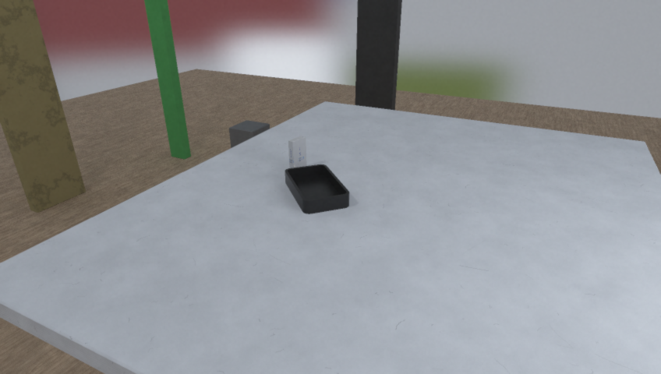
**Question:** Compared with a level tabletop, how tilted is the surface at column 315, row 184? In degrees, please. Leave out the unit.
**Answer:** 0

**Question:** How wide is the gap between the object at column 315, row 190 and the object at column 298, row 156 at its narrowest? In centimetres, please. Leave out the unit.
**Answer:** 2.7

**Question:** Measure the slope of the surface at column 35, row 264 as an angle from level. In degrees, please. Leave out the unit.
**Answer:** 0

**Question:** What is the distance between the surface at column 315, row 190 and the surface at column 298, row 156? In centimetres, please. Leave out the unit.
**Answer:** 9.9

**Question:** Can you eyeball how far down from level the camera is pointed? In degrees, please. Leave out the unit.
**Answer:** 26

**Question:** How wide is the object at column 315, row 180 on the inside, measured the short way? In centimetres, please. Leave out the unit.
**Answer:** 6.6

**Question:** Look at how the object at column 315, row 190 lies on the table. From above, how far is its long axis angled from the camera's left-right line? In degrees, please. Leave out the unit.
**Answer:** 71

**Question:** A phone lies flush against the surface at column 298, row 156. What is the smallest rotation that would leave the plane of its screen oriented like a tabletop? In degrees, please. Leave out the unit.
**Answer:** 90

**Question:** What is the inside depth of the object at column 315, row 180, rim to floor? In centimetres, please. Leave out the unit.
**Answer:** 1.8

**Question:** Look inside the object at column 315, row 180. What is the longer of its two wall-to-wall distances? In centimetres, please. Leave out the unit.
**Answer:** 12.0

